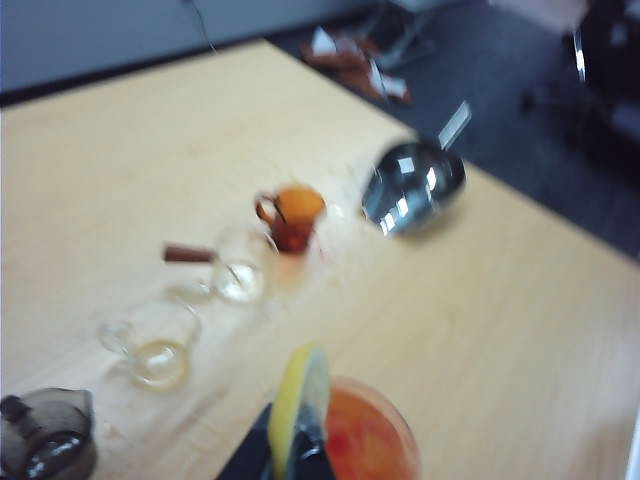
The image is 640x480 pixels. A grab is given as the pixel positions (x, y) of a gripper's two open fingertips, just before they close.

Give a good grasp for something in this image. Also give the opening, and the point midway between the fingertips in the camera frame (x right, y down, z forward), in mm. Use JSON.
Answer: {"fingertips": [[259, 222], [325, 222]], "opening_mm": 78, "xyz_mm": [-40, -22, 514]}

